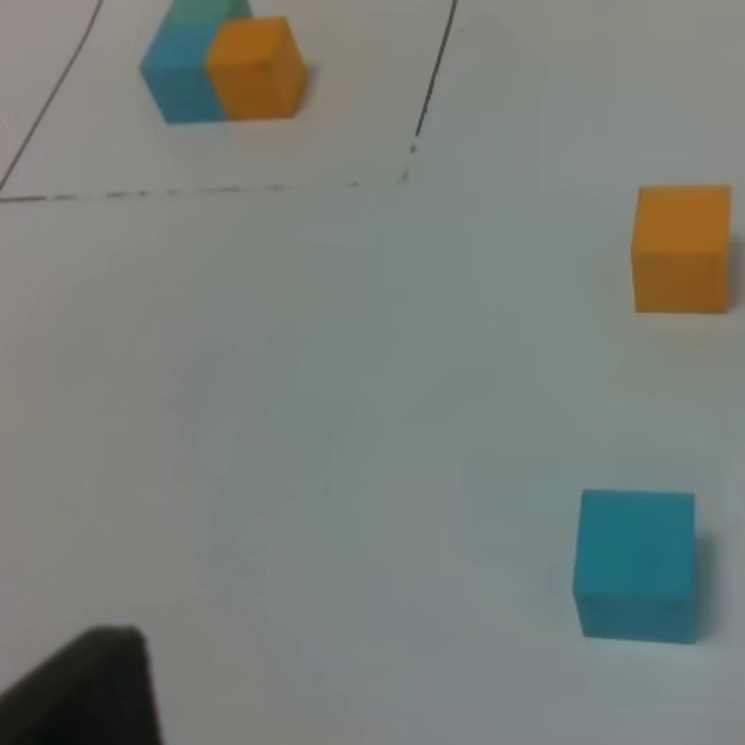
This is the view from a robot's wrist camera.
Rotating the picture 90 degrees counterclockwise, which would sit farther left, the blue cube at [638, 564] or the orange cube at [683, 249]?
the orange cube
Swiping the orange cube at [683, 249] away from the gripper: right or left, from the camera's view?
right
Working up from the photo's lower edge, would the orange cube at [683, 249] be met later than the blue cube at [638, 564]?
yes
